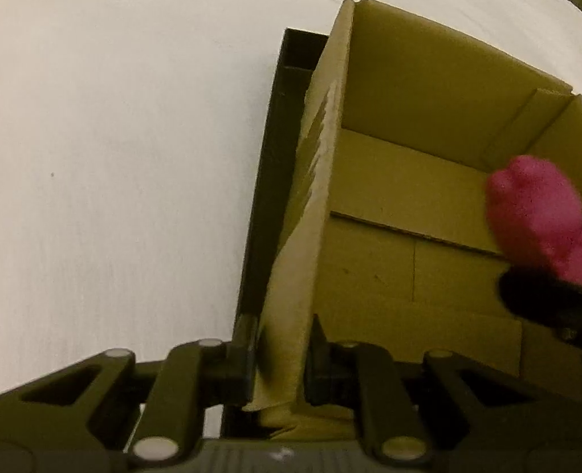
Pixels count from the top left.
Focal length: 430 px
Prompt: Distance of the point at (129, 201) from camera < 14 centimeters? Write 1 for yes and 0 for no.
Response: 0

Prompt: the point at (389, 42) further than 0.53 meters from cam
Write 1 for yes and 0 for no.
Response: 0

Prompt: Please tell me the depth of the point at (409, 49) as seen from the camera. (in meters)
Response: 0.225 meters.

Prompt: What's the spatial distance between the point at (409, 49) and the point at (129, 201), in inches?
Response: 7.5 inches.

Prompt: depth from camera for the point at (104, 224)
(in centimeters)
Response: 23.7 centimeters.

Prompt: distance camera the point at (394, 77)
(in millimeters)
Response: 242 millimeters.

